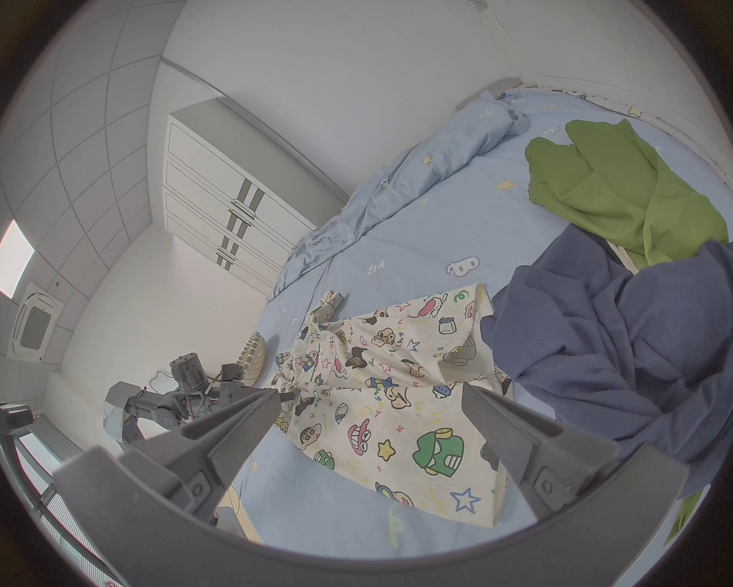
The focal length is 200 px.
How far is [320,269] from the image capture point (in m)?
0.831

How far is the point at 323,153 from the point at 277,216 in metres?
0.650

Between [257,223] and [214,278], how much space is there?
4.297 ft

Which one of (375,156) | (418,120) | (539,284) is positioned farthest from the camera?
(375,156)

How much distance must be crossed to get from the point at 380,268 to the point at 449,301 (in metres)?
0.222

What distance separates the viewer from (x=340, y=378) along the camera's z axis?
34.9cm

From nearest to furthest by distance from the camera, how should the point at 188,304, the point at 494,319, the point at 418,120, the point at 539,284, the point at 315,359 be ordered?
the point at 539,284, the point at 494,319, the point at 315,359, the point at 418,120, the point at 188,304

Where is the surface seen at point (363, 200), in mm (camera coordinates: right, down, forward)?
(-9, -364, 724)

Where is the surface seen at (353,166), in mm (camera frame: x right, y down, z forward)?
(-97, -1060, 1466)

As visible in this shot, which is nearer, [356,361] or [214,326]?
[356,361]

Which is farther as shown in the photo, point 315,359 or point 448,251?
point 315,359

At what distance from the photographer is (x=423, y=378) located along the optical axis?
225 mm

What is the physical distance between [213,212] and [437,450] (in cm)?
211.1

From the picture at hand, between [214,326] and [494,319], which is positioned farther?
[214,326]

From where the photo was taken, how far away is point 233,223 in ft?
4.977

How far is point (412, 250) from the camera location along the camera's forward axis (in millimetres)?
408

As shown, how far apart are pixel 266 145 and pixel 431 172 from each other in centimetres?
151.6

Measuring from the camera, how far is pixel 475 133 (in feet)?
1.272

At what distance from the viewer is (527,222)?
23.1cm

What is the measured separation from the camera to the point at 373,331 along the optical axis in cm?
36.0

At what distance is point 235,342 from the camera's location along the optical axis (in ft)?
7.985

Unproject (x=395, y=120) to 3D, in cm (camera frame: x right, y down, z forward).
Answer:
(21.0, -122.3, 110.8)

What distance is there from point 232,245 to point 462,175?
6.890 feet
